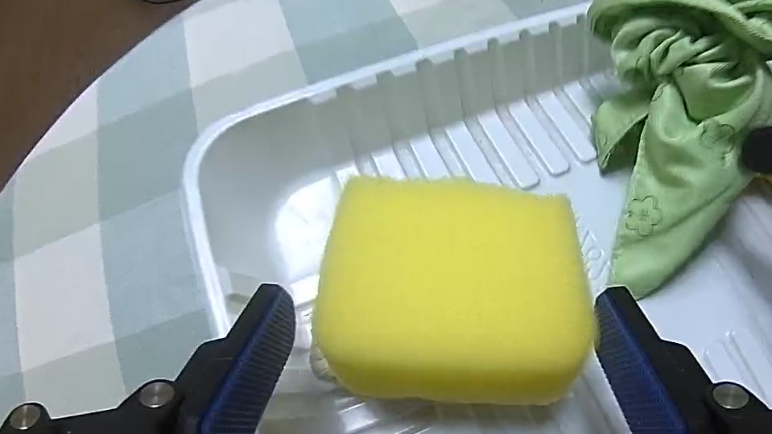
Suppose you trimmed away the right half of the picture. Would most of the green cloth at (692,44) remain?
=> no
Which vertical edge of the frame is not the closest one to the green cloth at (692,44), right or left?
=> left
